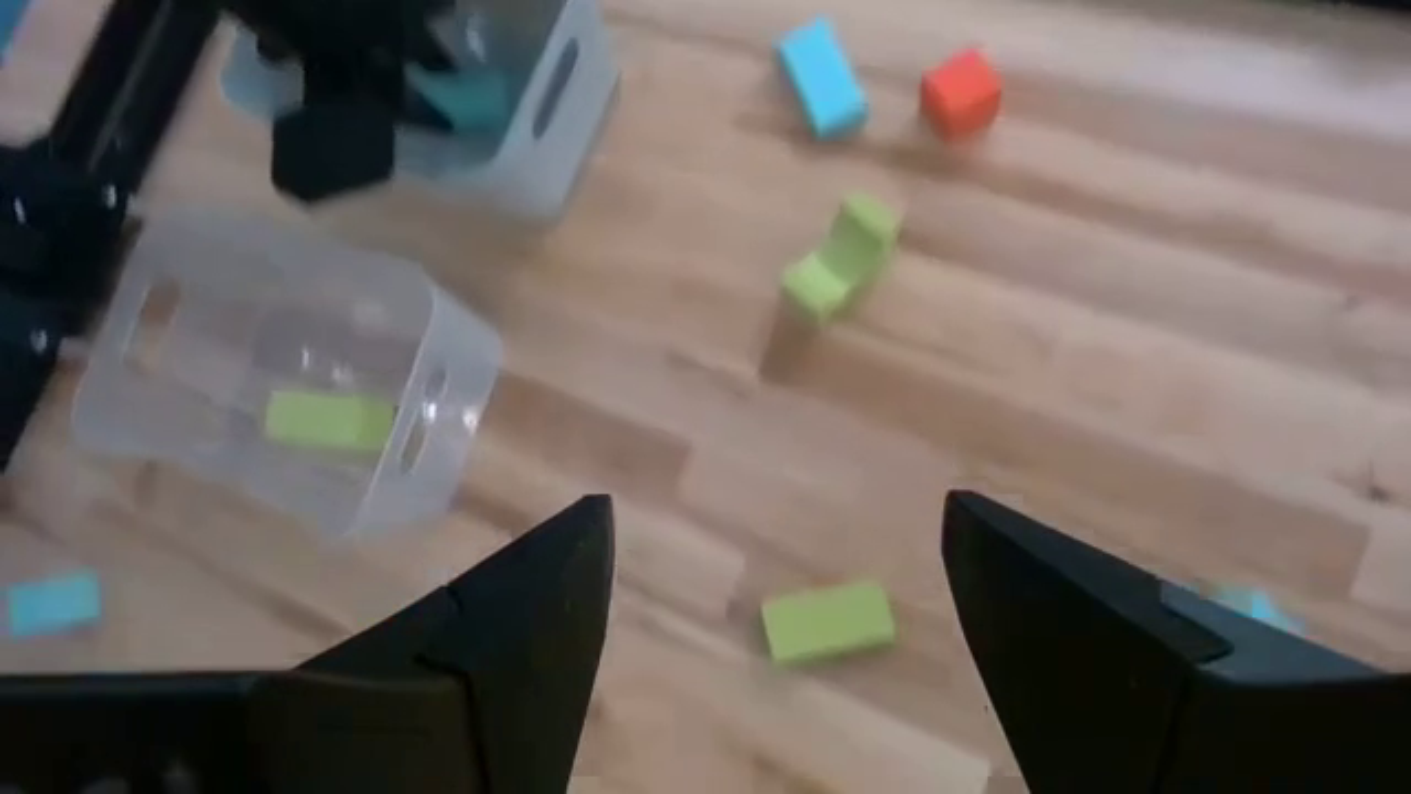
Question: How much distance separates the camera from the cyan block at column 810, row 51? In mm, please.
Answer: 398

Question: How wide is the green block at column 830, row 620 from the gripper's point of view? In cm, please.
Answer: 3.1

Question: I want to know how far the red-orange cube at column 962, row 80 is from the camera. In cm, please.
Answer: 36.2

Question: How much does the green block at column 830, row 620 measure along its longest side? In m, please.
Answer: 0.061

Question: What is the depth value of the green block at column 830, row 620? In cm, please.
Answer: 34.8

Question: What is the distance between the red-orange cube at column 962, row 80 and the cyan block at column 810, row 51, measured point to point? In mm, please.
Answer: 87

